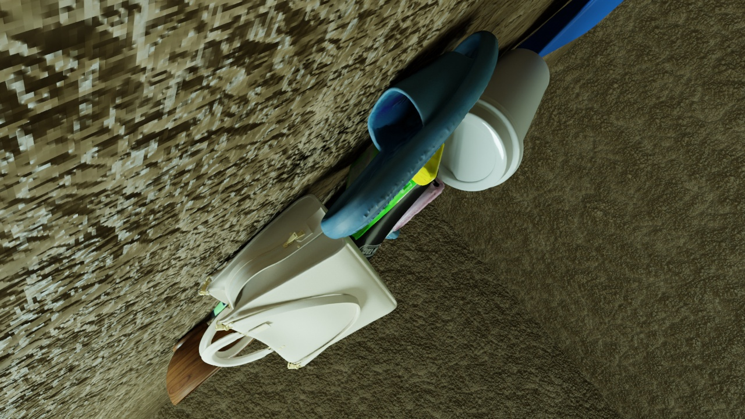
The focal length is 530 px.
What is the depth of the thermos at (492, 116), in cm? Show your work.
Edges: (541, 56), (455, 188)
Real span across the view: about 20.9 cm
Span in pixels = sqrt((541 - 455)^2 + (188 - 56)^2) = 158 px
Depth = focal length * real span / span in pixels = 530 * 20.9 / 158 = 70.1 cm
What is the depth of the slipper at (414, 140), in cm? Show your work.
Edges: (490, 32), (321, 230)
Real span across the view: about 21.0 cm
Span in pixels = sqrt((490 - 321)^2 + (230 - 32)^2) = 260 px
Depth = focal length * real span / span in pixels = 530 * 21.0 / 260 = 42.8 cm
